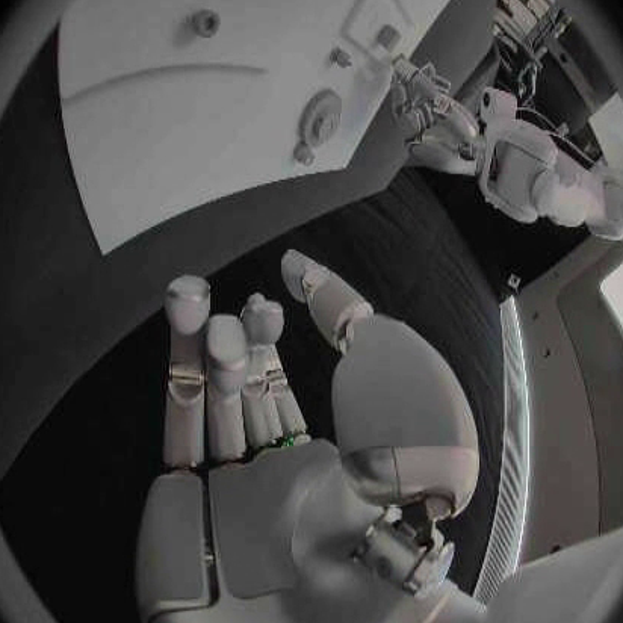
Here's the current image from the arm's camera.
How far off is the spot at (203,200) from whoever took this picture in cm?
17.8 centimetres
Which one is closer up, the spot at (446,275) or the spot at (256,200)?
the spot at (256,200)
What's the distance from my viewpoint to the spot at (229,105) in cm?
12.5 centimetres
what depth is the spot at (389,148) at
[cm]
40.9 centimetres
